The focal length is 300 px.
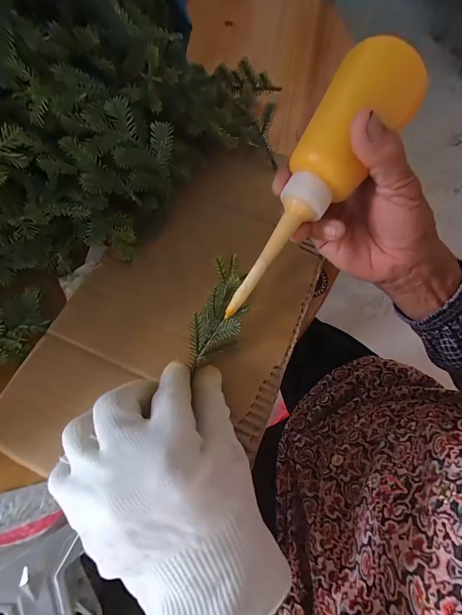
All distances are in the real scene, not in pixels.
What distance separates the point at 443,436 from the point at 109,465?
0.216m

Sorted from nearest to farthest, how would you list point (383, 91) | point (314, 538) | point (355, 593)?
point (383, 91) < point (355, 593) < point (314, 538)

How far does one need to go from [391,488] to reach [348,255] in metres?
0.183

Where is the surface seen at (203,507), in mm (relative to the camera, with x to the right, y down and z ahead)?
(-12, 86, 130)

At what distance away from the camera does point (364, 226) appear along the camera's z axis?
0.217 meters

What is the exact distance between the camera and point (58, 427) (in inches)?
7.77

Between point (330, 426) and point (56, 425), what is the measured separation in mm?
310

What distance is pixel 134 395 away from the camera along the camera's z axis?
0.169 metres

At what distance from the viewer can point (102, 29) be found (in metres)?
0.206

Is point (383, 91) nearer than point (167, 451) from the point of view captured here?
No

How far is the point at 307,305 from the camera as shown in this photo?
0.790 ft

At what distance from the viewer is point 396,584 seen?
0.190 meters

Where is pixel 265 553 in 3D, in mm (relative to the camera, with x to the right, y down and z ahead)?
(17, 117, 144)

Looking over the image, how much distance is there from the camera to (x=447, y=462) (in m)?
0.195

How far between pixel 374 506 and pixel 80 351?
0.825 ft

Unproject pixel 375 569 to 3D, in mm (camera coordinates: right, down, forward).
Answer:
(102, 184, 214)

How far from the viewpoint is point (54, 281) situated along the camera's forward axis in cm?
24.1

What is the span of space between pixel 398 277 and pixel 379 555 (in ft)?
0.651

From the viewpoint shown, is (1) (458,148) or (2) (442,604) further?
(1) (458,148)

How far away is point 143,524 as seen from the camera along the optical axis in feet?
0.415

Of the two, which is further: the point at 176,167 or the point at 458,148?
the point at 458,148

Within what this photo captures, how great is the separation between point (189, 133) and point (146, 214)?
7.7cm

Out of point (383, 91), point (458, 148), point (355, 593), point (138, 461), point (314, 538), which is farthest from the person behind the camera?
point (458, 148)
